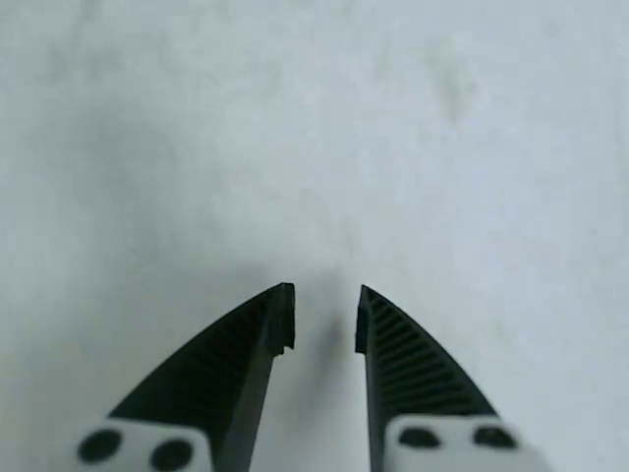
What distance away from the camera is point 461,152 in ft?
0.560

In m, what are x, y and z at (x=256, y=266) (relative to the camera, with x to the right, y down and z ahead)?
(-0.025, 0.011, 0.165)

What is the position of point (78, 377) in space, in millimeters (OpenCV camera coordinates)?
(-90, 52, 163)

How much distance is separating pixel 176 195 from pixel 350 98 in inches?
2.98

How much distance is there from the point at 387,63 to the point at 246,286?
0.102m

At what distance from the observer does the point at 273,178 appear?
0.551ft

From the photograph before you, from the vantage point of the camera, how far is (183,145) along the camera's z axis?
16.9 cm

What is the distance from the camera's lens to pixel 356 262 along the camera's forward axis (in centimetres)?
16.6

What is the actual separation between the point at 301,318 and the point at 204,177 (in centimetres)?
6.4

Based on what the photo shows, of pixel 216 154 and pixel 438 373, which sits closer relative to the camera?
pixel 438 373

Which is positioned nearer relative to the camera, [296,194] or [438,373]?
[438,373]

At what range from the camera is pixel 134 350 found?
0.535ft

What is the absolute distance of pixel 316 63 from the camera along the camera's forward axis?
17.1cm

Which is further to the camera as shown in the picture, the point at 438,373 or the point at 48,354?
the point at 48,354

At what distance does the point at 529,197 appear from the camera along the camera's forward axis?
17.0cm

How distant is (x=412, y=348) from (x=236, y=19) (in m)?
0.140

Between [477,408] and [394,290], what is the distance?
8.1 cm

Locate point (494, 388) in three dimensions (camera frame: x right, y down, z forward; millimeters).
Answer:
(63, 56, 163)

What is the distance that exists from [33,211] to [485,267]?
0.172 m

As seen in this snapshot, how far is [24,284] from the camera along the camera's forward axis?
0.166 meters

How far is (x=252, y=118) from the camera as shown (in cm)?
16.9
